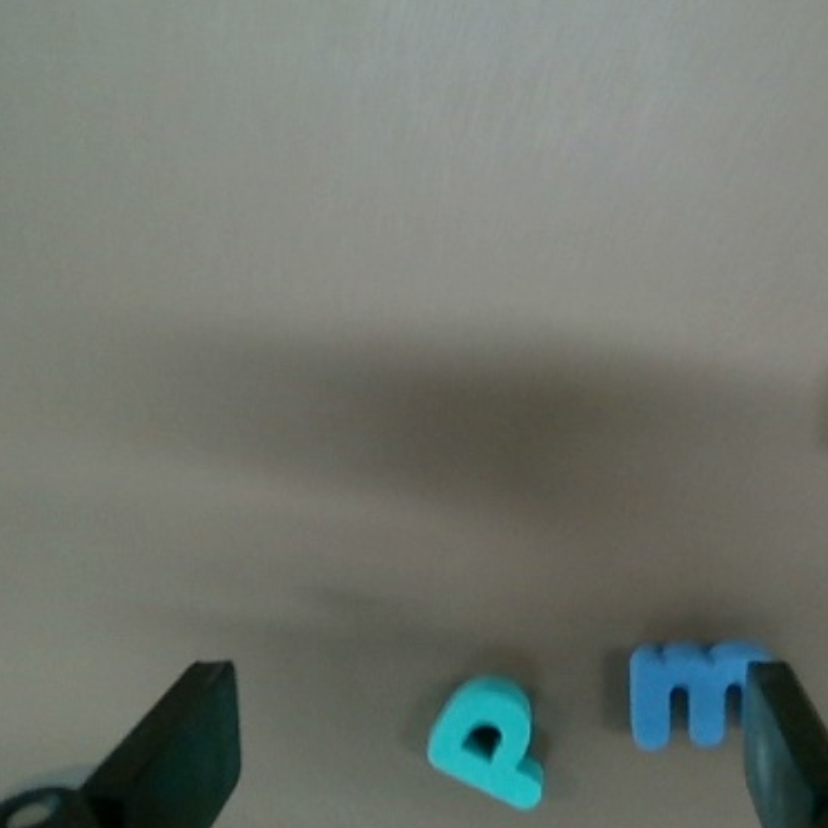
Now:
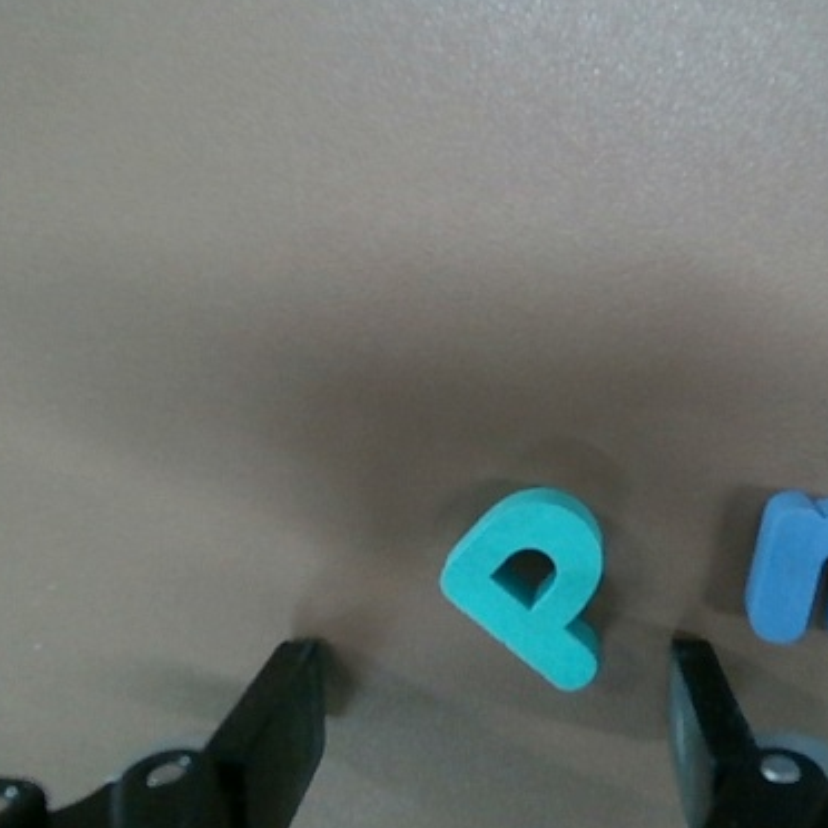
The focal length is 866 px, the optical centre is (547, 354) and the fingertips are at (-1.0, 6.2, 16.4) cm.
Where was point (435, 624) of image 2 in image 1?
[427, 786]
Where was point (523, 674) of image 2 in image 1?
[493, 805]
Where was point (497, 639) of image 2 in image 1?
[473, 786]
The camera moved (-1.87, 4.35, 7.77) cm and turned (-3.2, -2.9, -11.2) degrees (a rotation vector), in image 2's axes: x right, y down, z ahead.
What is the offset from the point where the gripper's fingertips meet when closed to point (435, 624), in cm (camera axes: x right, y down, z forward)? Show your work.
In image 1: (427, 786)
Lens distortion: small
With the camera's turn undone = (427, 786) rotated by (3.2, 2.9, 11.2) degrees = (399, 698)
Parallax in y = 698 - 624 = 74 px
Pixels from centre = 698 - 354 = 344 px
Depth = (focal length * move down - pixels from centre * move ahead) / parallax = (866 * 4.35 - 344 * 7.77) / 74 = (3767.1 - 2672.88) / 74 = 1094.22 / 74 = 14.8 cm
Right of the camera = (x - centre x) * depth / focal length = (435 - 547) * 14.8 / 866 = -1.9 cm
Down from the camera = (y - centre y) * depth / focal length = (624 - 354) * 14.8 / 866 = 4.6 cm
From the fingertips = (right, down, depth) - fingertips = (-1.9, 4.6, 14.8) - (-1.0, 6.2, 16.4) = (-0.9, -1.6, -1.6) cm
Is that point where the fingertips would close? maybe
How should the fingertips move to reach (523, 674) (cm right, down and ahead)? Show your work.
In image 1: (493, 805)
Lens distortion: small
With the camera's turn undone = (493, 805) rotated by (3.2, 2.9, 11.2) degrees = (458, 730)
Parallax in x = 458 - 523 = -65 px
Pixels from centre = 458 - 547 = -89 px
Depth = (focal length * move right - pixels from centre * move ahead) / parallax = (866 * (-1.87) - (-89) * 7.77) / (-65) = (-1619.42 - (-691.53)) / (-65) = -927.89 / (-65) = 14.3 cm
Right of the camera = (x - centre x) * depth / focal length = (523 - 547) * 14.3 / 866 = -0.4 cm
Down from the camera = (y - centre y) * depth / focal length = (674 - 354) * 14.3 / 866 = 5.3 cm
From the fingertips = (right, down, depth) - fingertips = (-0.4, 5.3, 14.3) - (-1.0, 6.2, 16.4) = (0.6, -0.9, -2.1) cm
Is that point where the fingertips would close? maybe
